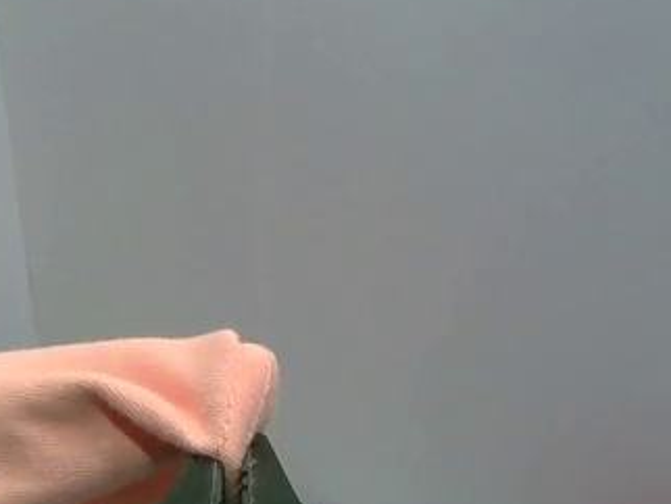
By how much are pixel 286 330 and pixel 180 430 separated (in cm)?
78.0

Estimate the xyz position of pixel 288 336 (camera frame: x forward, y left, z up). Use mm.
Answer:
(904, 53, -94)

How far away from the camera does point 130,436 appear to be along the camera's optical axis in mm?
133

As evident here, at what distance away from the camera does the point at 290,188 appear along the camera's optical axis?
847mm

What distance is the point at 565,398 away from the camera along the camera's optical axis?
0.75 m

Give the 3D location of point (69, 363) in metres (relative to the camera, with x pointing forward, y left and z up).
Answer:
(0.140, 0.047, -0.020)

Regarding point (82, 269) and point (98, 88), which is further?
point (82, 269)

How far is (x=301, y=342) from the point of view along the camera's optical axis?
2.948ft

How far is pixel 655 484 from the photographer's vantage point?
0.73m

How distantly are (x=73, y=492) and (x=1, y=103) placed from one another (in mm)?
987

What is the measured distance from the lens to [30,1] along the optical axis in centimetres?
95.0

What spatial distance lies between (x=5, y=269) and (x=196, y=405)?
3.392 ft

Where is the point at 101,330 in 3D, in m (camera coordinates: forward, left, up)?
(1.076, 0.317, -0.105)

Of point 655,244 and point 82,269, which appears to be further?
point 82,269

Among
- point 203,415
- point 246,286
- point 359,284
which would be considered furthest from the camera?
point 246,286

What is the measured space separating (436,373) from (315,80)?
30.7cm

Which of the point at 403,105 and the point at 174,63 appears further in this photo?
the point at 174,63

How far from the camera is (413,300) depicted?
0.81 meters

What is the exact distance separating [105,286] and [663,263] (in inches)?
26.16

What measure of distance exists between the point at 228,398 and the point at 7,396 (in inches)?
1.59

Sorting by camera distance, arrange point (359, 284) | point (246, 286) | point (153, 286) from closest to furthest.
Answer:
point (359, 284)
point (246, 286)
point (153, 286)

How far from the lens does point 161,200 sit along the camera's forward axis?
3.100 feet

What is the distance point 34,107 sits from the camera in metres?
1.00
